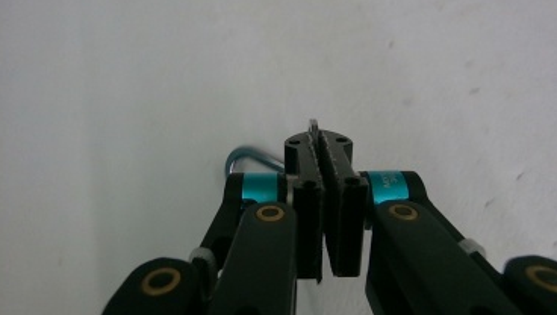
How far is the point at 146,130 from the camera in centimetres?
14.9

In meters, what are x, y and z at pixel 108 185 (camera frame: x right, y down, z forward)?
(-0.073, 0.012, 0.142)

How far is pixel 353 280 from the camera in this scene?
0.417ft

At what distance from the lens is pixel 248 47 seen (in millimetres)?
159

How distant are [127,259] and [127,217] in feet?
0.056

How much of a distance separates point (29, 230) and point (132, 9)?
0.115 meters

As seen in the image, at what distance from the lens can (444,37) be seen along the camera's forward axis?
0.157 meters

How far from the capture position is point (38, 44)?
0.539ft

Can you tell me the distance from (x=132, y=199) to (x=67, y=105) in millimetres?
58

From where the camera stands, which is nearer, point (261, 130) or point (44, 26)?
point (261, 130)

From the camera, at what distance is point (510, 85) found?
149 millimetres

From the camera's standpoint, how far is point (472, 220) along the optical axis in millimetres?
132

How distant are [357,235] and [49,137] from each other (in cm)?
14.6

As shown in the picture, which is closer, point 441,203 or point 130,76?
point 441,203

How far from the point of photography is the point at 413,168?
0.139 m

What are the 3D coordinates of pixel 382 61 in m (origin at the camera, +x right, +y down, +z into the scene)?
(0.049, -0.046, 0.155)

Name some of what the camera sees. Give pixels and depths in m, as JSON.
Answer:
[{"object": "small silvery metal clip", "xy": [244, 161], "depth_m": 0.143}]
